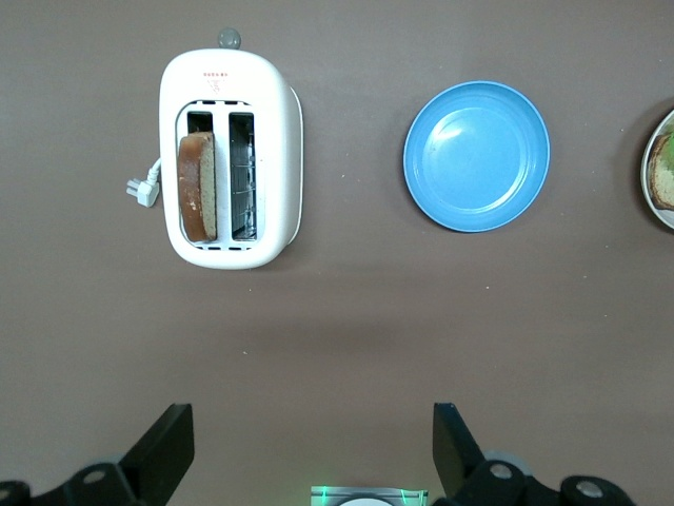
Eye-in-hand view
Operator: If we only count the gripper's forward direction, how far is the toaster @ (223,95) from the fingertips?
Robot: 9.9 inches.
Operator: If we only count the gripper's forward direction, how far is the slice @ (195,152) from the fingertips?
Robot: 8.3 inches.
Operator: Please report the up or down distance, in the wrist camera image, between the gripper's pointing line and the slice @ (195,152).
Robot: Up: 5.4 inches.
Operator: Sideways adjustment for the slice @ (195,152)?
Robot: Left: 4.7 inches.
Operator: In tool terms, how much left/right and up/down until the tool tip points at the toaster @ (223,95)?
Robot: Left: 4.1 inches, up: 7.9 inches.
